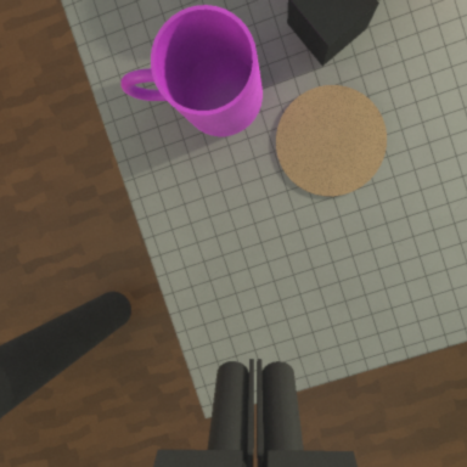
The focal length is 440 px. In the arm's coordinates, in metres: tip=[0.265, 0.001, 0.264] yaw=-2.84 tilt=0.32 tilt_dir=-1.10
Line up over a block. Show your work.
Block: at (328, 23)
Going straight down, the gripper lands at: (271, 267)
Gap right in the image: about 0.046 m
Gap up in the image: about 0.207 m
Image right, in the arm's axes = (cos(yaw), sin(yaw)) = (cos(-2.84), sin(-2.84)) = (-0.955, -0.297)
Image up, in the arm's axes = (-sin(yaw), cos(yaw)) = (0.297, -0.955)
Move = gap right * image right + gap up * image up = 0.046 * (-0.955, -0.297) + 0.207 * (0.297, -0.955) = (0.018, -0.211) m
Target = tip + move = (0.265, 0.001) + (0.018, -0.211) = (0.283, -0.210) m
Distance to move = sqrt(0.018^2 + (-0.211)^2) = 0.212 m
Already lined up (within 0.02 m)? 0.212 >= 0.02, so no
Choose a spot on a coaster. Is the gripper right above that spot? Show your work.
Coaster: at (331, 140)
Going straight down, the gripper lands at: (271, 267)
Gap right in the image: about 0.055 m
Gap up in the image: about 0.120 m
Image right, in the arm's axes = (cos(yaw), sin(yaw)) = (cos(-2.84), sin(-2.84)) = (-0.955, -0.297)
Image up, in the arm's axes = (-sin(yaw), cos(yaw)) = (0.297, -0.955)
Move = gap right * image right + gap up * image up = 0.055 * (-0.955, -0.297) + 0.120 * (0.297, -0.955) = (-0.017, -0.131) m
Target = tip + move = (0.265, 0.001) + (-0.017, -0.131) = (0.248, -0.130) m
Distance to move = sqrt((-0.017)^2 + (-0.131)^2) = 0.132 m
Lined up (within 0.02 m)? 0.132 >= 0.02, so no
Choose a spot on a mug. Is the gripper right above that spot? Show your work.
Mug: at (203, 71)
Going straight down, the gripper lands at: (271, 267)
Gap right in the image: about -0.065 m
Gap up in the image: about 0.186 m
Image right, in the arm's axes = (cos(yaw), sin(yaw)) = (cos(-2.84), sin(-2.84)) = (-0.955, -0.297)
Image up, in the arm's axes = (-sin(yaw), cos(yaw)) = (0.297, -0.955)
Move = gap right * image right + gap up * image up = -0.065 * (-0.955, -0.297) + 0.186 * (0.297, -0.955) = (0.117, -0.158) m
Target = tip + move = (0.265, 0.001) + (0.117, -0.158) = (0.382, -0.157) m
Distance to move = sqrt(0.117^2 + (-0.158)^2) = 0.197 m
Lined up (within 0.02 m)? 0.197 >= 0.02, so no
